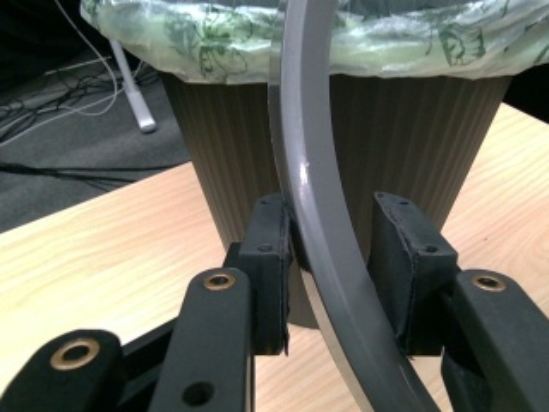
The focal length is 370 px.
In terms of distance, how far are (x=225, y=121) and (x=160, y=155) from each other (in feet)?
4.737

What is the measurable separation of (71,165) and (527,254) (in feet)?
5.251

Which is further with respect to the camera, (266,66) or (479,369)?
(266,66)

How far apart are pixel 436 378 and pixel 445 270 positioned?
0.261 meters

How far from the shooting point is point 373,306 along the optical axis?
0.076m

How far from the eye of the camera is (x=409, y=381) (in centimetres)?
7.1

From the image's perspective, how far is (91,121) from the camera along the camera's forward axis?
1.756m

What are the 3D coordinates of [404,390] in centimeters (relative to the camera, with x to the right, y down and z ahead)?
(2.5, 3.5, 6.9)

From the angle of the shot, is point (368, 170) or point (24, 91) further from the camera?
point (24, 91)

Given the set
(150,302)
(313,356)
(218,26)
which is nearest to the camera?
(218,26)

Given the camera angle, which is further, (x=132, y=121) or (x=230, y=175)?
(x=132, y=121)

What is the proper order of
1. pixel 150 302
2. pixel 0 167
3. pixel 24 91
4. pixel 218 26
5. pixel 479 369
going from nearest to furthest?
pixel 479 369
pixel 218 26
pixel 150 302
pixel 0 167
pixel 24 91

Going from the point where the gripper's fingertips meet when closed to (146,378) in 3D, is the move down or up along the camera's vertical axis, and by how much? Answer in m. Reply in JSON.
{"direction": "down", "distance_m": 0.022}

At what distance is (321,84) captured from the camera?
0.277ft

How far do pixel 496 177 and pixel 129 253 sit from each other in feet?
1.428

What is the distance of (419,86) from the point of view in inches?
5.91

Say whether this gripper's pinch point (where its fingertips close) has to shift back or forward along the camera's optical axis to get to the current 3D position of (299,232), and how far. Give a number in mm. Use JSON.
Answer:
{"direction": "back", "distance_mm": 32}

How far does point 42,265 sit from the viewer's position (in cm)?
39.6

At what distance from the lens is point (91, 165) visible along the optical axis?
1527 mm

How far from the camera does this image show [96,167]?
151.4 centimetres

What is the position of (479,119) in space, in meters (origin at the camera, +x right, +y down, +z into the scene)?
(0.105, -0.044, 0.184)

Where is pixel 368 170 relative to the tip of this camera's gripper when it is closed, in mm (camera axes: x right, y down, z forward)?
(30, -25, 71)

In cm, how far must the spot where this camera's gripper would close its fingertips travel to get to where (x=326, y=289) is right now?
3.8

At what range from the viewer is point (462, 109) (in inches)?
6.59

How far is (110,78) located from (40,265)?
1880 millimetres

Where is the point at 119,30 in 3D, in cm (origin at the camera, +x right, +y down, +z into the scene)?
(-5.8, -6.6, 14.2)

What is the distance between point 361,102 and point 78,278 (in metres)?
0.341
